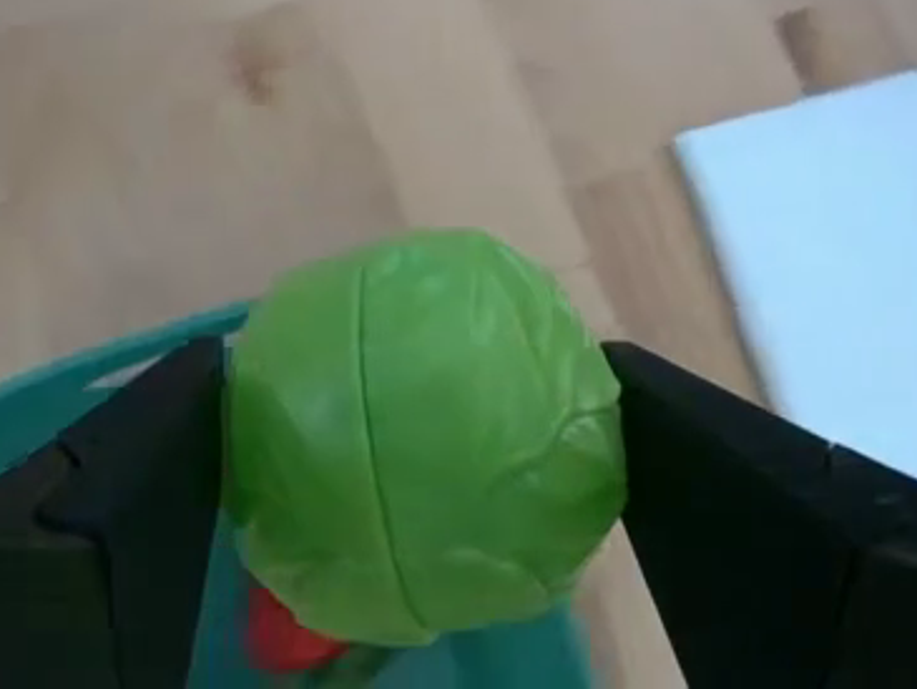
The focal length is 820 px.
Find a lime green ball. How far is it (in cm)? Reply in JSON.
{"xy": [430, 489], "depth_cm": 9.2}
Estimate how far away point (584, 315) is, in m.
0.224
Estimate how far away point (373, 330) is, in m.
0.096
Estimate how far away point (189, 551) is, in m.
0.078
